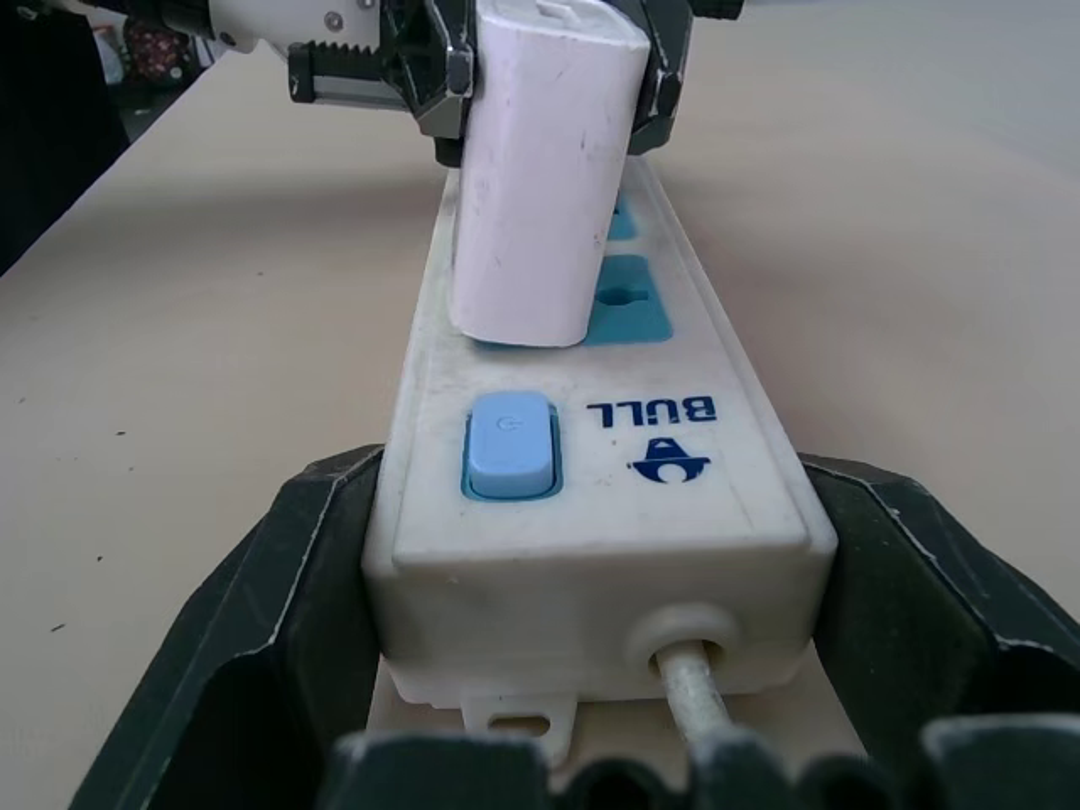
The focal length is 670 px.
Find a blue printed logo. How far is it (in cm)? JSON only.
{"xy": [662, 436], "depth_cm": 9.1}
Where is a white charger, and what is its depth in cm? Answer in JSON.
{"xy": [544, 178], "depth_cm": 9.2}
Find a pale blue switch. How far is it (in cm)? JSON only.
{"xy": [510, 442], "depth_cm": 8.7}
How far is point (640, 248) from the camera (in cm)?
13.9
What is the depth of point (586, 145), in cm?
9.0
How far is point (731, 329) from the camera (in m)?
0.112
